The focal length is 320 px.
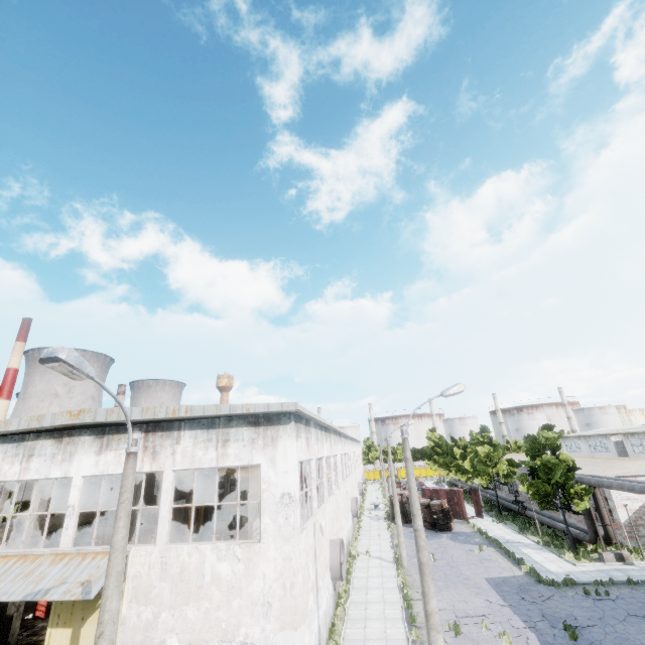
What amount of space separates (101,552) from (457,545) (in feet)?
90.6

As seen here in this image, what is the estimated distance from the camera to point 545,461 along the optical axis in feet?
83.2

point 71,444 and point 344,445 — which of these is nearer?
point 71,444

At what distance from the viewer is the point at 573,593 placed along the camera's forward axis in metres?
18.2

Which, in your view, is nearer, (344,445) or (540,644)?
(540,644)

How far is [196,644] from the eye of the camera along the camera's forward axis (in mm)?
10898

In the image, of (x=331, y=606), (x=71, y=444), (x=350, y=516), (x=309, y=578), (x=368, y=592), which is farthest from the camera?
(x=350, y=516)

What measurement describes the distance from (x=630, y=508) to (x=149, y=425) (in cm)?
3460

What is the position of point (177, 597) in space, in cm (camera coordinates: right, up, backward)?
(-515, -977, -1148)

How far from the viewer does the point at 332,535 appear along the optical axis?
65.3ft

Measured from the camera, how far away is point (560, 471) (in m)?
24.1

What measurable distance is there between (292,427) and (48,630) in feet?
36.7

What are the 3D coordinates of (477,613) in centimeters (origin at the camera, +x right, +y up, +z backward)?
(800, -1503, -1667)

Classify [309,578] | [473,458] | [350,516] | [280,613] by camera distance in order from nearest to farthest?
[280,613] → [309,578] → [350,516] → [473,458]

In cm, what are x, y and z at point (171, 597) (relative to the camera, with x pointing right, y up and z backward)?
(-537, -979, -1150)

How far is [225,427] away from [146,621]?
682 cm

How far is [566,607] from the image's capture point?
1677 centimetres

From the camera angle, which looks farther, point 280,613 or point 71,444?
point 71,444

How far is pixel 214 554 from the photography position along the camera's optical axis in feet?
38.7

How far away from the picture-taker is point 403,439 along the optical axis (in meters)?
11.6

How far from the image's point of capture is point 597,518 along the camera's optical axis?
29.4m

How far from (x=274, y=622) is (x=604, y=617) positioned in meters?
16.5

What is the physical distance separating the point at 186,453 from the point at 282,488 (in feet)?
14.1
